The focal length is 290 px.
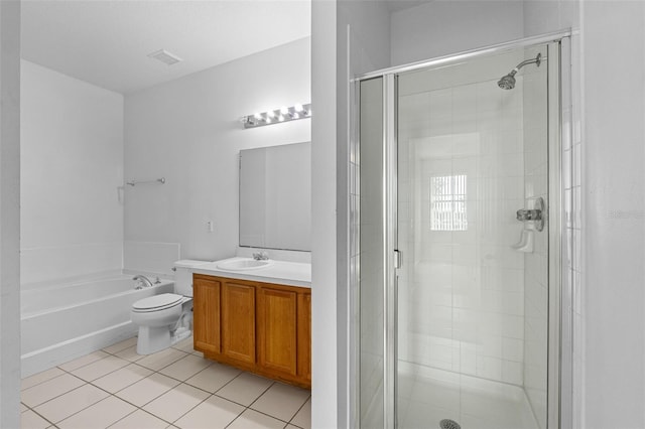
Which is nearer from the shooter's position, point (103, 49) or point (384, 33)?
point (384, 33)

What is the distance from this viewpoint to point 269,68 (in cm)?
276

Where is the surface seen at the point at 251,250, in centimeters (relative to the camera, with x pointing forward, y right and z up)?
(282, -69, -35)

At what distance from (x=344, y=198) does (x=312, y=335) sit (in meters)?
0.68

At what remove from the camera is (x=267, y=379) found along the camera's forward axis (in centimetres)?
220

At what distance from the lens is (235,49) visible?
2758mm

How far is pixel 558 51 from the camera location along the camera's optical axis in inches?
44.2

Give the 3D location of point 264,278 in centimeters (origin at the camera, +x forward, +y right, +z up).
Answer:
(204, -40, -45)

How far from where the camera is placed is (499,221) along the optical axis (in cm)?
136

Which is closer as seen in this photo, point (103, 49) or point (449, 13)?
point (449, 13)

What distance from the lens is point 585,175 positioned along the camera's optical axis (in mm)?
974

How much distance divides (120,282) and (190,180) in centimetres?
153

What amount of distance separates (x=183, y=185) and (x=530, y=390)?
3358 mm

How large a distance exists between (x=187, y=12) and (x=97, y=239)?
2.82m

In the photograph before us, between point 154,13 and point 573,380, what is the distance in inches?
131

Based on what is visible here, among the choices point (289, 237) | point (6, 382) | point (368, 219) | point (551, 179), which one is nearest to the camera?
point (6, 382)

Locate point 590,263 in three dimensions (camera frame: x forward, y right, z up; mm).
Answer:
(950, 871, -159)

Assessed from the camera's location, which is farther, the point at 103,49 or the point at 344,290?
the point at 103,49

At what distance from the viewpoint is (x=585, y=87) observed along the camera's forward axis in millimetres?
963

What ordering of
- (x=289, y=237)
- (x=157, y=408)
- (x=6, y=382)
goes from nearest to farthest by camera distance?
1. (x=6, y=382)
2. (x=157, y=408)
3. (x=289, y=237)

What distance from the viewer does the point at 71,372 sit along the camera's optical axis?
228 centimetres

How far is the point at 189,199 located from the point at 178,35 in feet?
5.15

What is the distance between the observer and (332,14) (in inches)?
51.7
